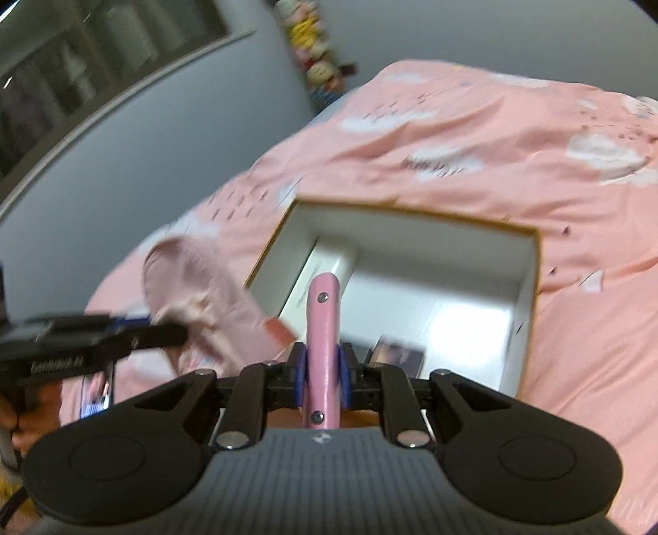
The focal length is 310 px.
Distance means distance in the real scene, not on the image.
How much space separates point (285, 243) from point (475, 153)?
378 mm

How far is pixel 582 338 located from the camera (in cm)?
22.6

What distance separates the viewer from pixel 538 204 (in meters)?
0.367

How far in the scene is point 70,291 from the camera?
1.028 m

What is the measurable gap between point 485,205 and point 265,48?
5.997 ft

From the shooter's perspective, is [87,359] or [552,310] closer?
[87,359]

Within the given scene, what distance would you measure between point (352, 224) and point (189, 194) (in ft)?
4.412

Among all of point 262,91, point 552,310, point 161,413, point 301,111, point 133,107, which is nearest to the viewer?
point 161,413

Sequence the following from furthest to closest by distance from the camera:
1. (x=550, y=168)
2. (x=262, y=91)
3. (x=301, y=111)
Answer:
1. (x=301, y=111)
2. (x=262, y=91)
3. (x=550, y=168)

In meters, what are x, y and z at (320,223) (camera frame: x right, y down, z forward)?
(-0.010, -0.080, 0.412)

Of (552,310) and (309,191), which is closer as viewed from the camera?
(552,310)

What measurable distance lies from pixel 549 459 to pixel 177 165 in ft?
5.351

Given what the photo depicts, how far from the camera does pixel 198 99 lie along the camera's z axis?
128.4 centimetres

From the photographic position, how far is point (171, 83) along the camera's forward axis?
1.135 m

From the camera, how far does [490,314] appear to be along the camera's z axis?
334mm

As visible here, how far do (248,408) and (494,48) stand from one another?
193.3 centimetres

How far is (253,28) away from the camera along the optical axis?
1.362 m

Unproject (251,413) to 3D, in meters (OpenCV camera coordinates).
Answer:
(-0.018, 0.030, 0.065)

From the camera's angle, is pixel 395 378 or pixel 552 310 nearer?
pixel 395 378

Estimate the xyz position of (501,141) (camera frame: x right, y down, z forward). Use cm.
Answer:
(31.3, -25.3, 44.5)

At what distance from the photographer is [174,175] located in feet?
4.365

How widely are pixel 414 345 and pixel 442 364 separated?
41 mm

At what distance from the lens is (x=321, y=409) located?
0.372ft
